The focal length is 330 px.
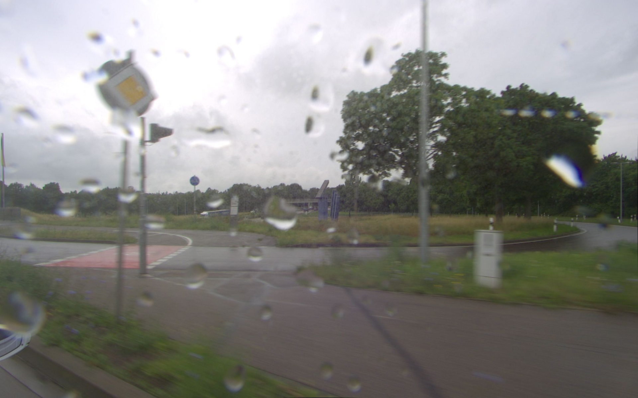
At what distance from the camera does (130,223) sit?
72.8 feet

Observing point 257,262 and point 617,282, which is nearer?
point 617,282

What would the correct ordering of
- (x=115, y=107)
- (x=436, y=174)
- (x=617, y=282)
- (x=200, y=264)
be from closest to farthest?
(x=115, y=107), (x=617, y=282), (x=200, y=264), (x=436, y=174)

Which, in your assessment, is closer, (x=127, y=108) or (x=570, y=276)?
(x=127, y=108)

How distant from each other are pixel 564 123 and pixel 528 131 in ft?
19.1

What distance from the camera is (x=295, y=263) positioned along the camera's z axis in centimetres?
992

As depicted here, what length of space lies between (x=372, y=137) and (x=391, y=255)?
36.6 feet

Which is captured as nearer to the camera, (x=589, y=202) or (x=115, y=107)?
(x=115, y=107)

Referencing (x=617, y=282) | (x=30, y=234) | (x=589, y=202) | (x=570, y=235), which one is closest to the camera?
(x=617, y=282)

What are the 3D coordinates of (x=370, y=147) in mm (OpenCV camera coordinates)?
(3053, -3324, 19576)

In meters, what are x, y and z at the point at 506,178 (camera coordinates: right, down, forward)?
(14.81, -1.98, 25.77)

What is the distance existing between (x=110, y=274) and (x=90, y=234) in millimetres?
11021

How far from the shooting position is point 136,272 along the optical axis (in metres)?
7.67

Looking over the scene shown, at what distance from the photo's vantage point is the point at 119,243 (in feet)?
48.9

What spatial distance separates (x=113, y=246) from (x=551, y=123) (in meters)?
31.9

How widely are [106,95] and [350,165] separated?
1682 cm

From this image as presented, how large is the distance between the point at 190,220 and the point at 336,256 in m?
18.2

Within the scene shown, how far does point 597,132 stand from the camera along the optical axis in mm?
22742

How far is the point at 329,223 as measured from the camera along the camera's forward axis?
21027mm

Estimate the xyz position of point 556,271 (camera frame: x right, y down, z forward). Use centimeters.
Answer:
(456, 122, 627)

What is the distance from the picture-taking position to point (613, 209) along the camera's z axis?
68265 millimetres

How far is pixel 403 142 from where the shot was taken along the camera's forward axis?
20.8 meters

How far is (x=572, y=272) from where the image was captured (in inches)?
238
